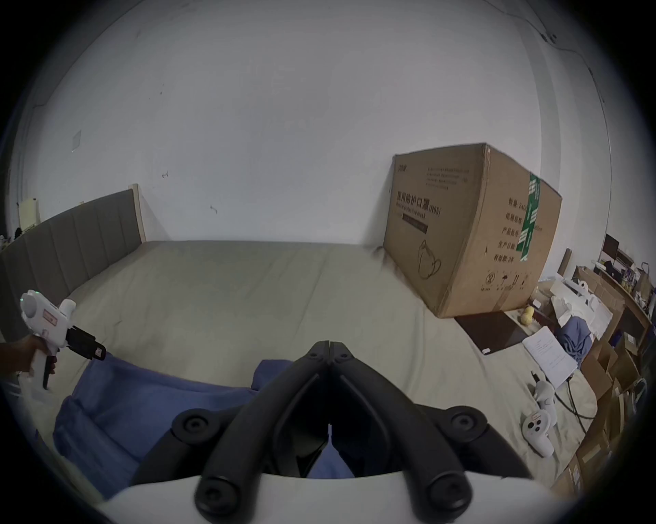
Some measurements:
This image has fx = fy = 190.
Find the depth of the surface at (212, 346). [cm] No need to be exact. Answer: ~35cm
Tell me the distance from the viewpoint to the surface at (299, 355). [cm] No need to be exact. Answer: ~37cm
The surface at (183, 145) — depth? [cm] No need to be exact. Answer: ~73cm
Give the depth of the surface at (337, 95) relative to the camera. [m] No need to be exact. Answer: ~0.71m
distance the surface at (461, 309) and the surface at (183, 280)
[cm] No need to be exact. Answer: ~92cm
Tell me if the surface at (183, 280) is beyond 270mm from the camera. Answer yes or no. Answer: yes
